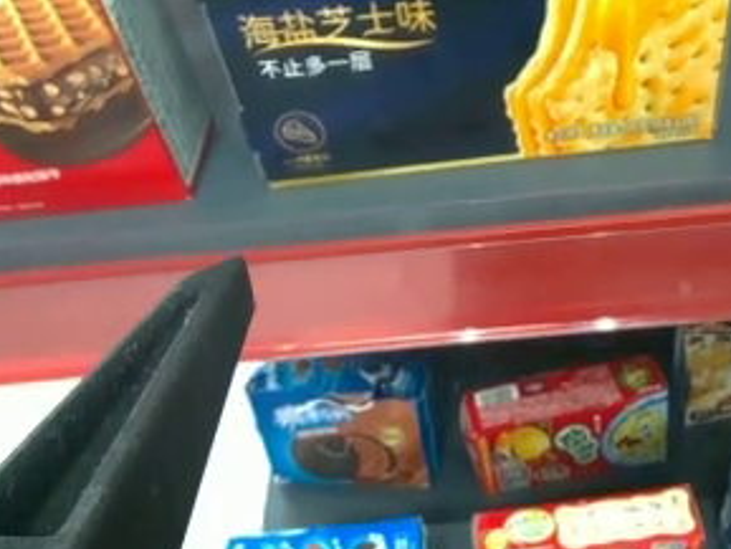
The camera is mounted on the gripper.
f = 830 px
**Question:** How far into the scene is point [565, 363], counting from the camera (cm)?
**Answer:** 58 cm

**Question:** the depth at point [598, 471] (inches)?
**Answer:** 23 in

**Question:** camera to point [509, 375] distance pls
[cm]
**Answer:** 59 cm

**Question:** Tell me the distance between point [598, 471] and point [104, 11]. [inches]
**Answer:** 18 in

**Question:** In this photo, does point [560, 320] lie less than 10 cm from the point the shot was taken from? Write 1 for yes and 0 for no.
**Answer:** 0

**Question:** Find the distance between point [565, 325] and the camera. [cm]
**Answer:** 27 cm

